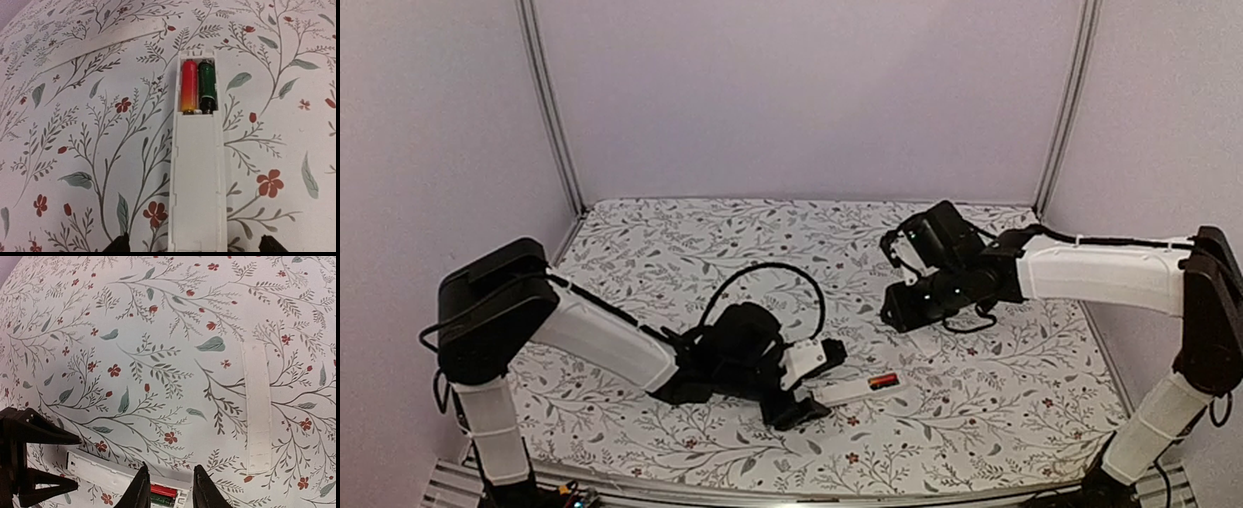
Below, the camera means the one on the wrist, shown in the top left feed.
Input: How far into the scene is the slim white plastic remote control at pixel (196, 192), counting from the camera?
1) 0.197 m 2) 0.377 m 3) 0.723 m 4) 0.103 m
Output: 4)
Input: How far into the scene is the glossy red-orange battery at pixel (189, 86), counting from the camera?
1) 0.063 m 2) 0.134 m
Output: 2)
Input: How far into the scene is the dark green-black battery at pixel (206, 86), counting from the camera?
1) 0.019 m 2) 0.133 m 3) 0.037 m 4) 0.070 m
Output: 2)
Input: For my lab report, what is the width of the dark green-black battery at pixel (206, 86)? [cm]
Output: 1.0 cm.
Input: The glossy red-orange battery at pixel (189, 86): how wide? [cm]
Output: 1.1 cm.
